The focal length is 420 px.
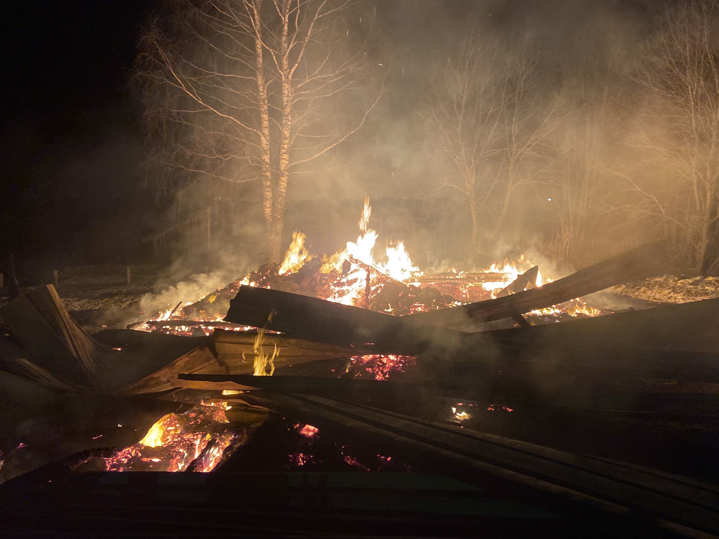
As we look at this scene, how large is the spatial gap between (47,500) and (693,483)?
3865 millimetres

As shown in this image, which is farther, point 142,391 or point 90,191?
point 90,191

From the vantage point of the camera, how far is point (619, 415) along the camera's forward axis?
117 inches

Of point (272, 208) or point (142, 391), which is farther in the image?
point (272, 208)

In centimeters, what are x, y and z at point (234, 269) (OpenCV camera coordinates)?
(-408, -2, 1366)

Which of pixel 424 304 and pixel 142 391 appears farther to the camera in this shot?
pixel 424 304

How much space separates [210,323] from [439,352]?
3.97m

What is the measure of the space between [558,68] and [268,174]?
1162 centimetres

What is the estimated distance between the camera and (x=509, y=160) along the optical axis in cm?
1643

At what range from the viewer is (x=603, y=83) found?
14.3 metres

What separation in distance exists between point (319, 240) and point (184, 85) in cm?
683

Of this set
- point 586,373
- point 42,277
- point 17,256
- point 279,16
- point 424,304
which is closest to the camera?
point 586,373

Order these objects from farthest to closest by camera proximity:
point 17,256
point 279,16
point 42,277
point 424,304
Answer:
1. point 17,256
2. point 42,277
3. point 279,16
4. point 424,304

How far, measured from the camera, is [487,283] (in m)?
9.89

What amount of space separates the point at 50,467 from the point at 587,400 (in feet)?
13.0

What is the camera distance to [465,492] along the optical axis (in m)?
2.49

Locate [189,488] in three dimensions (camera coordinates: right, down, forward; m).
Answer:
(-1.08, 1.40, 2.68)

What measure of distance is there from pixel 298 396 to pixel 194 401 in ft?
3.42

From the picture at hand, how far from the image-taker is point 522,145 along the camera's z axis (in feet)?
52.3

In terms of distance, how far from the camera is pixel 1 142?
1773 cm

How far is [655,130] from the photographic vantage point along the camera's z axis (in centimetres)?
1190

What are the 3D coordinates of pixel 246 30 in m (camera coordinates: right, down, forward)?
(-2.85, -6.03, 10.55)

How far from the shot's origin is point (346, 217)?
15.8 m
